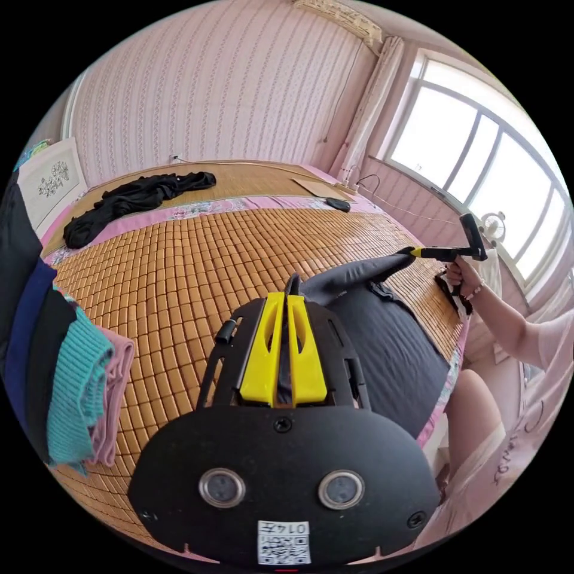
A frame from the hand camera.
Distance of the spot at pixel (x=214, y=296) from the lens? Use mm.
323 mm
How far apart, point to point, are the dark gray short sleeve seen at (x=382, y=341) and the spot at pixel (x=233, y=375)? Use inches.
15.2 in
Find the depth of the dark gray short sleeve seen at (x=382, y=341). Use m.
0.352 m
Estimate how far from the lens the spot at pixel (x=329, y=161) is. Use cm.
157.8 cm
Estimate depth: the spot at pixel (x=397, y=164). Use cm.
128.0 cm
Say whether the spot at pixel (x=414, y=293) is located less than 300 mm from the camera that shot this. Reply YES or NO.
NO
